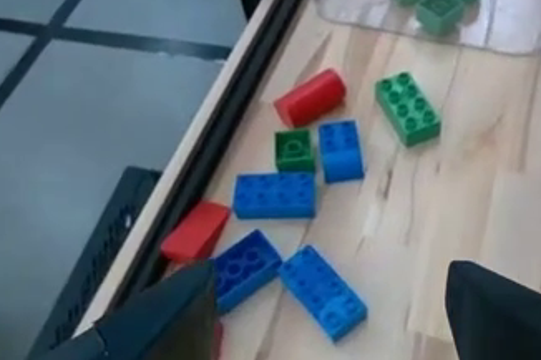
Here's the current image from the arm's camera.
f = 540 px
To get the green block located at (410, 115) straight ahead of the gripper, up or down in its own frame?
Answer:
Move the gripper down.
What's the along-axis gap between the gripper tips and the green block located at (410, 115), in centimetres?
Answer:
34.6 cm along the approach axis.
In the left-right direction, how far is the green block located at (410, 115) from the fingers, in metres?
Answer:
Should be 0.093 m to the right.
